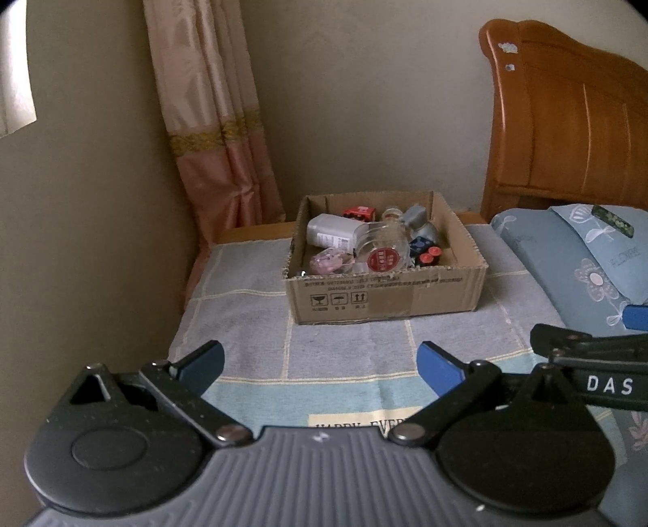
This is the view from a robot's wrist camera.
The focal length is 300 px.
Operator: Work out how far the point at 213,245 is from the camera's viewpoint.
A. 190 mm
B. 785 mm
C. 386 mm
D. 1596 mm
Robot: B.
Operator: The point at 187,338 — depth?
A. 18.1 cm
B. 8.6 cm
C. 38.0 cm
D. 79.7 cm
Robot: C.
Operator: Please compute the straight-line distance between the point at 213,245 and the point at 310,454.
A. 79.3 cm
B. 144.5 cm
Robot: A.
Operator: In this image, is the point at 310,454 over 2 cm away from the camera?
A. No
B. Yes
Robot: B.
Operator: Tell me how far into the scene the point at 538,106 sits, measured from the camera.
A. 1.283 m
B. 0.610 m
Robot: B.
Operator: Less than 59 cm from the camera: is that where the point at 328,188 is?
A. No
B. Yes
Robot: A.
